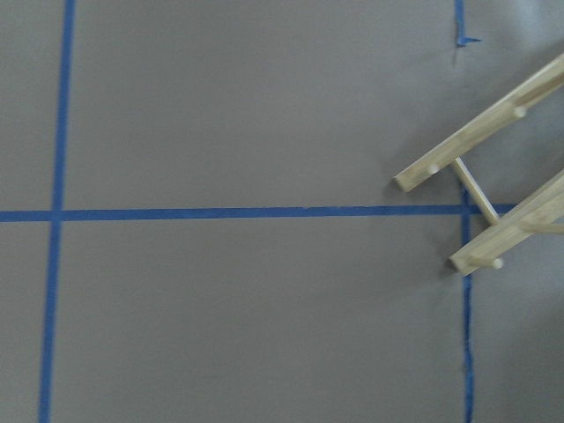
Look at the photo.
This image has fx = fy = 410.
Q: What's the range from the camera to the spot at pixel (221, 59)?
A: The estimated depth of the spot at pixel (221, 59) from the camera is 41 centimeters.
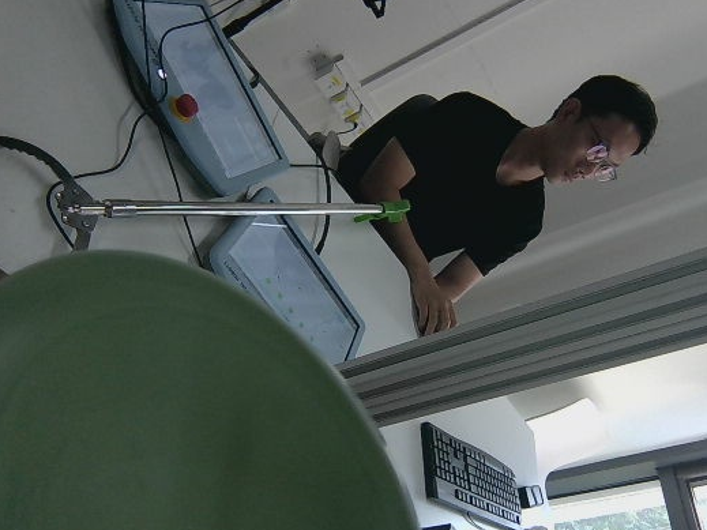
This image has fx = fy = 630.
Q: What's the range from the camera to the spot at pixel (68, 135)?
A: The estimated depth of the spot at pixel (68, 135) from the camera is 73 centimeters.
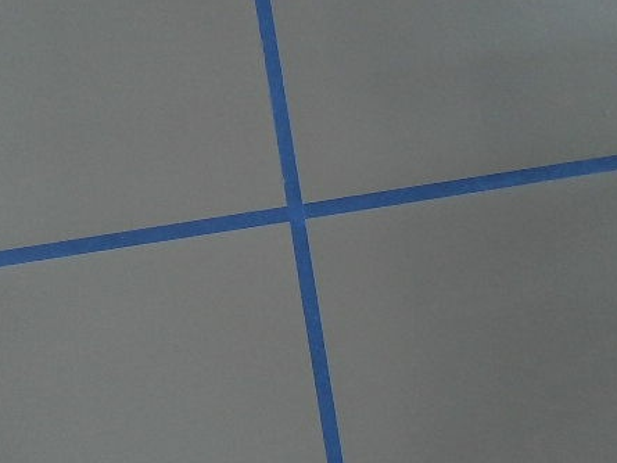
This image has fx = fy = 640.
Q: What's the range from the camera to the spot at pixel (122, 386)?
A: The estimated depth of the spot at pixel (122, 386) from the camera is 40 centimeters.
